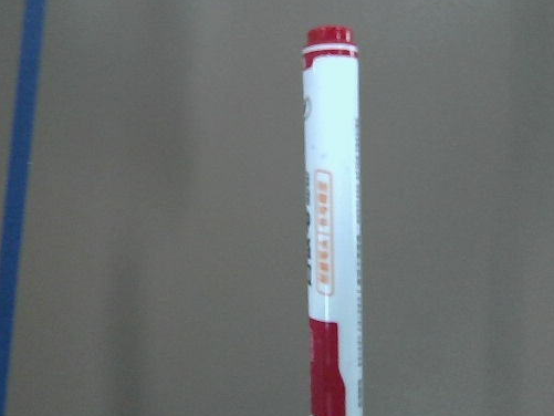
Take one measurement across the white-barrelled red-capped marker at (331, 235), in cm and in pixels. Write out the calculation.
True size ≈ 1.3 cm
Endpoints: (307, 236), (359, 235)
Apparent size = √((359 - 307)² + (236 - 235)²) = 52 px
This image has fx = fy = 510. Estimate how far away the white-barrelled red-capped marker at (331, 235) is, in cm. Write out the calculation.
Distance = focal length × true size / apparent size = 510 × 1.3 / 52 = 12.8 cm
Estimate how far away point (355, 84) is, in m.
0.128
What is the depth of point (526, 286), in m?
0.301
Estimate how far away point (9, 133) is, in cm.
26.3
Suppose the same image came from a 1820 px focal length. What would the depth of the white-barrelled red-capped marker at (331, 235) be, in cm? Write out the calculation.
Distance = focal length × true size / apparent size = 1820 × 1.3 / 52 = 45.5 cm
